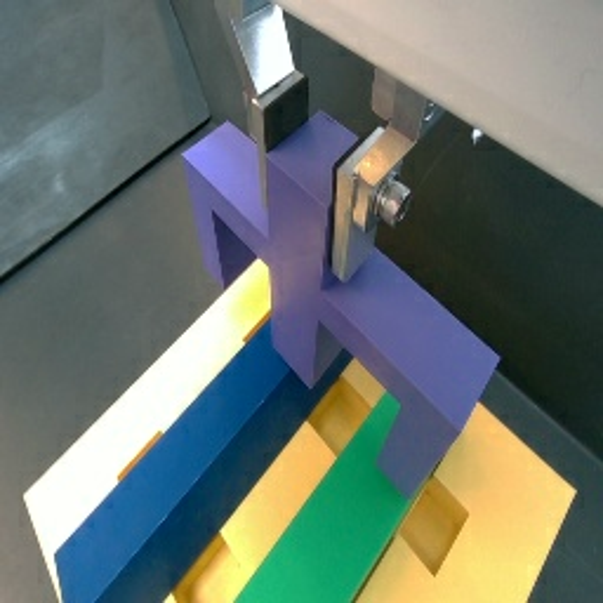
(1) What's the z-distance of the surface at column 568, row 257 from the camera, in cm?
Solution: 23cm.
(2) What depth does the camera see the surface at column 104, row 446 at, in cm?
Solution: 23cm.
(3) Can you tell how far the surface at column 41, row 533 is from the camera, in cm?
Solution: 21cm.
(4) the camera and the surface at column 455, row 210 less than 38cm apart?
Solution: Yes.
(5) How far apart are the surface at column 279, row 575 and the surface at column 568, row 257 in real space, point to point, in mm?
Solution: 222mm.
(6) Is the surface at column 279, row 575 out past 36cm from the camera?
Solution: No.
